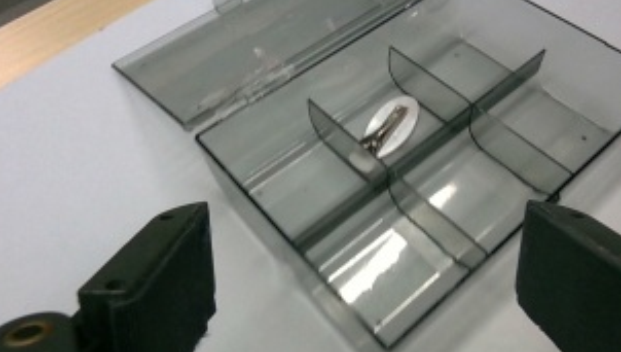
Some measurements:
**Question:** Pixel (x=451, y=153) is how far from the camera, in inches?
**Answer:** That's 9.3 in.

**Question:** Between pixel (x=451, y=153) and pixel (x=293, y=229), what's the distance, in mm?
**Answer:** It comes to 93 mm.

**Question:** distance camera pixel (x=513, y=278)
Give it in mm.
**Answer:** About 197 mm.

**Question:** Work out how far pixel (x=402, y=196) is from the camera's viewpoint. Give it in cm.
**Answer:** That's 21.8 cm.

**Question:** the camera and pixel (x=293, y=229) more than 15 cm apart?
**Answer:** yes

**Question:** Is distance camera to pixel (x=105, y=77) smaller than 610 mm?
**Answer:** yes

